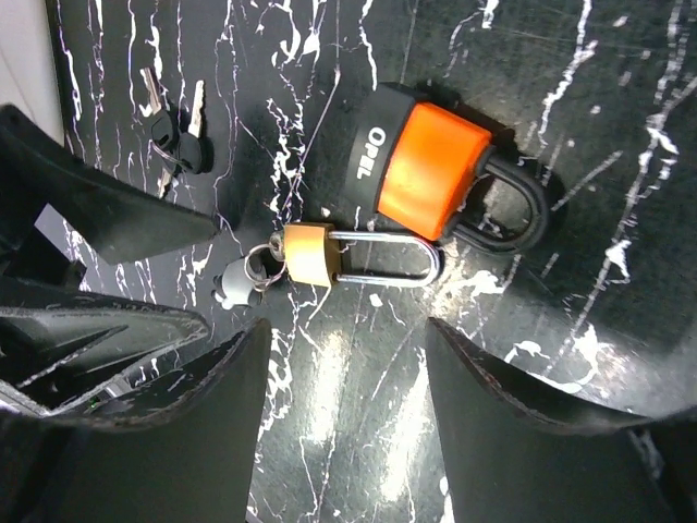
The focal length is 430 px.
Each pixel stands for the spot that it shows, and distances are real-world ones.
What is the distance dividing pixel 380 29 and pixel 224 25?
95 mm

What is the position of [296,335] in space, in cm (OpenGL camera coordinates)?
(-3.3, -4.0, -24.8)

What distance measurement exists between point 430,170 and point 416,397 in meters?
0.113

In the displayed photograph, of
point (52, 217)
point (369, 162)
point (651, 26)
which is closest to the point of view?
point (651, 26)

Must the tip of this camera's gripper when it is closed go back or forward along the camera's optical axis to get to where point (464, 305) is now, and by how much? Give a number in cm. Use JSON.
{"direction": "forward", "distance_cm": 2.5}

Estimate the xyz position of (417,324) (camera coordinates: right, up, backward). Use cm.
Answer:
(2.9, -2.6, -19.2)

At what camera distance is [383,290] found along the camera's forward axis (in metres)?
0.198

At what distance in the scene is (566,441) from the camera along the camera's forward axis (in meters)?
0.053

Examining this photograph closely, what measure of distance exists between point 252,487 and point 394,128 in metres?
0.319

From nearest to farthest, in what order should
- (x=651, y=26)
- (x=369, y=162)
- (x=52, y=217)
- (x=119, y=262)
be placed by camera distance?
(x=651, y=26) < (x=369, y=162) < (x=119, y=262) < (x=52, y=217)

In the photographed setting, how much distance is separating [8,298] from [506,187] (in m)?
0.190

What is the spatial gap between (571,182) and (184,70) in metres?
0.215

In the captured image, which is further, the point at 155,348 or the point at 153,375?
the point at 153,375

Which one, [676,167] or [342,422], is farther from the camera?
[342,422]

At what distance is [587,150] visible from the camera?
0.131 m

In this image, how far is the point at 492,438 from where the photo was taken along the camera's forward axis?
8.0 centimetres

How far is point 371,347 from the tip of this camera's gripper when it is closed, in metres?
0.069

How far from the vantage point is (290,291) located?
0.241 meters

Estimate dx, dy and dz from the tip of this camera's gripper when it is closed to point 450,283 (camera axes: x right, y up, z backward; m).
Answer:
(0.042, 0.012, -0.026)

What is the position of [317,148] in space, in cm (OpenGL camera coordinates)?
(-1.6, 5.4, -19.8)

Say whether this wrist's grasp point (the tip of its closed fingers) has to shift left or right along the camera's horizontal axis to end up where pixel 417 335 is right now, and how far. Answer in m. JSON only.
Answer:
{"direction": "right", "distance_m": 0.031}

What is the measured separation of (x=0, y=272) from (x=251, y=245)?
0.387 feet

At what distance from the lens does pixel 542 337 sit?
0.157 metres

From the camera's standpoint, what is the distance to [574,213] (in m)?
0.138

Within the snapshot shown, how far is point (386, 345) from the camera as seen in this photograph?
0.207 meters

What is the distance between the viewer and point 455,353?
0.357 feet

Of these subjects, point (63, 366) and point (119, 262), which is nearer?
point (63, 366)
